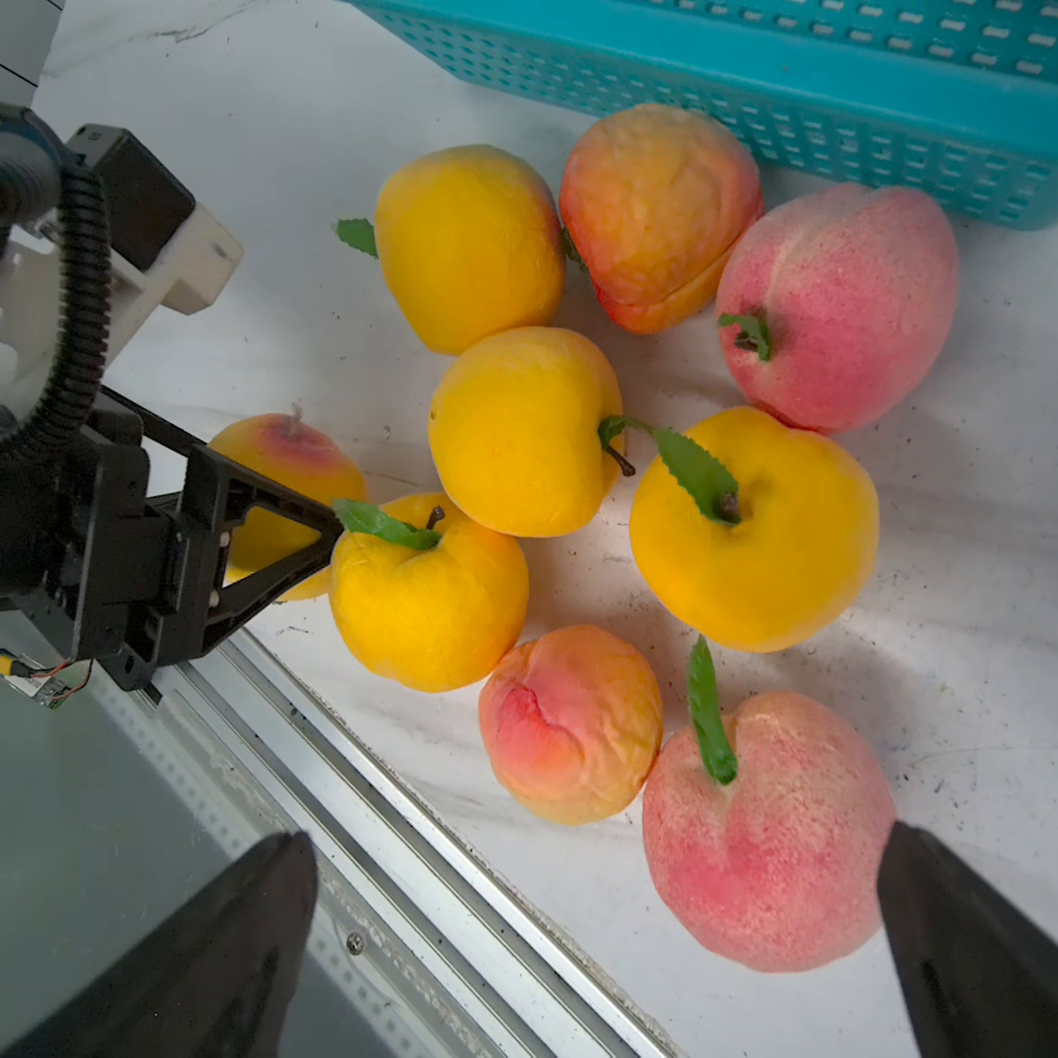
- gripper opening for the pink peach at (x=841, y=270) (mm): 71
